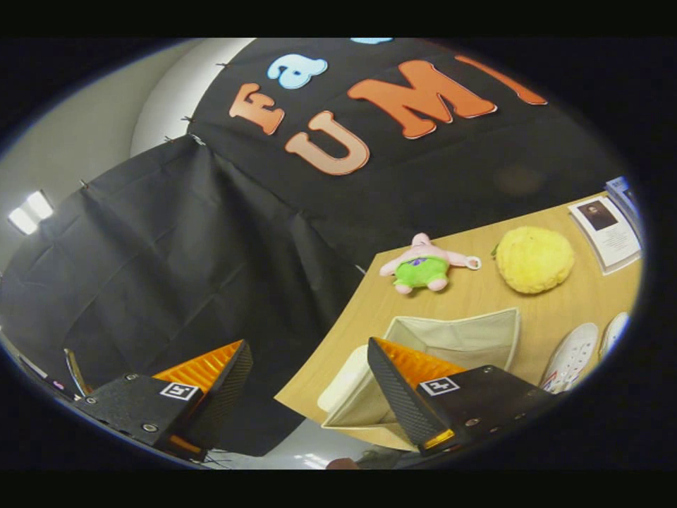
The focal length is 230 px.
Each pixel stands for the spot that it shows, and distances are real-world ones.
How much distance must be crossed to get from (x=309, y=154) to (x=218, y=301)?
75.5 centimetres

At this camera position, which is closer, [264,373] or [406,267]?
[406,267]

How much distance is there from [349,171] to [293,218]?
39.3 cm

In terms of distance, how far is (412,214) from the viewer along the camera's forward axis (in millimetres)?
819

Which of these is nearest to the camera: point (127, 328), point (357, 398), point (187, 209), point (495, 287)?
point (357, 398)

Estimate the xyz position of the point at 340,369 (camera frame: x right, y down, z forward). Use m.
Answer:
(0.013, 0.315, 0.489)

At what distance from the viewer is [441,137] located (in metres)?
0.561

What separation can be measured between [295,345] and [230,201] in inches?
32.10

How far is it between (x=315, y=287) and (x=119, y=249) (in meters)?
0.918

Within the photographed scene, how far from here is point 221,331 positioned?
31.22 inches

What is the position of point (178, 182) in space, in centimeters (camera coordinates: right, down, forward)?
(-66.6, -36.4, 76.5)

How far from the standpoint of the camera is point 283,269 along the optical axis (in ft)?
3.452

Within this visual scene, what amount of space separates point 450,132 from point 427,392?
28.59 inches

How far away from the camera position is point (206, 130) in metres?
0.806

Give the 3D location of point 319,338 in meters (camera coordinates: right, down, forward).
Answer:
(-0.086, 0.492, 1.104)

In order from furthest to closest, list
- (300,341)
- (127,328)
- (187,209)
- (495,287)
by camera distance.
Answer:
(300,341), (187,209), (127,328), (495,287)

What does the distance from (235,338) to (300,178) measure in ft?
2.660

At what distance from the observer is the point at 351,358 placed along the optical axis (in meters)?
0.490

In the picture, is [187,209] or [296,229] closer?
[187,209]

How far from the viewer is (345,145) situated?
720 millimetres

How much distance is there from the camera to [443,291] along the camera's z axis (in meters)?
0.503

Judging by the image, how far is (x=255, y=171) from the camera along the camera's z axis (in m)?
0.960
